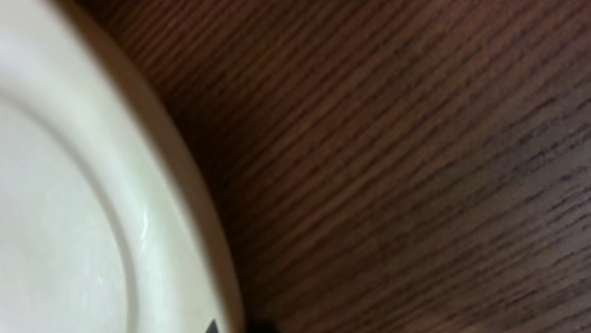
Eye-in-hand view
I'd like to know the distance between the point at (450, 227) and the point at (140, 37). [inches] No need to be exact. 3 inches.
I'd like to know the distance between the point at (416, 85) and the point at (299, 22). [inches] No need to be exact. 1 inch.
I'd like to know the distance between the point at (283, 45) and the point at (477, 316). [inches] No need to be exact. 3 inches.
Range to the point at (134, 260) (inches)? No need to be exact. 5 inches.
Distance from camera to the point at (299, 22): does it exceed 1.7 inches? Yes.
